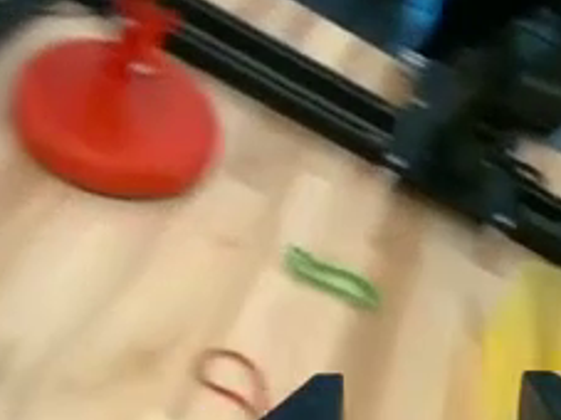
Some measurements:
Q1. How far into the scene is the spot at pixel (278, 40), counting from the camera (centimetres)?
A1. roughly 75.7 centimetres

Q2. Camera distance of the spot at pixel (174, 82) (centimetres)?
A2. roughly 64.0 centimetres

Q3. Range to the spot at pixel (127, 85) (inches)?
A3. roughly 23.9 inches

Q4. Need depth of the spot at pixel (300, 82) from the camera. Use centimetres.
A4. roughly 73.7 centimetres

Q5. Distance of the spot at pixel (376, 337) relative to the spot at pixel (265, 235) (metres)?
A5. roughly 0.111 metres

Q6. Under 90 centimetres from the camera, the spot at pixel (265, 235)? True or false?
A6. true

